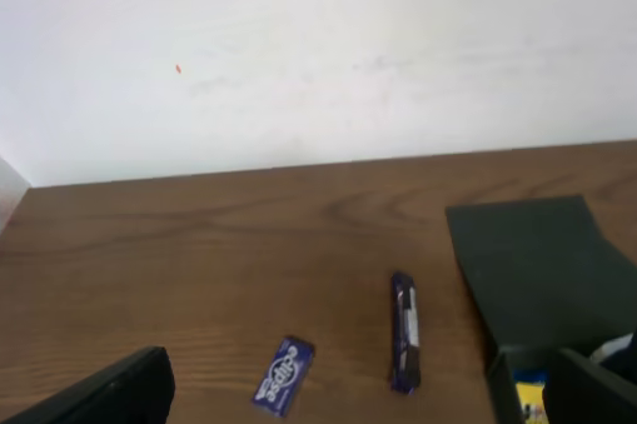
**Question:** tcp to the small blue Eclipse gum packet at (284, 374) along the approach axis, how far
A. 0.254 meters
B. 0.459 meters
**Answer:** A

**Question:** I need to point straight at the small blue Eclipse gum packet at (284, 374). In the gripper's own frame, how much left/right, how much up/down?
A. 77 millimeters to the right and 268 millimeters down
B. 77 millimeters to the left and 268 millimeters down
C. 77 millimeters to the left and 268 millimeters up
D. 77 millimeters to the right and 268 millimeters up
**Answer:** B

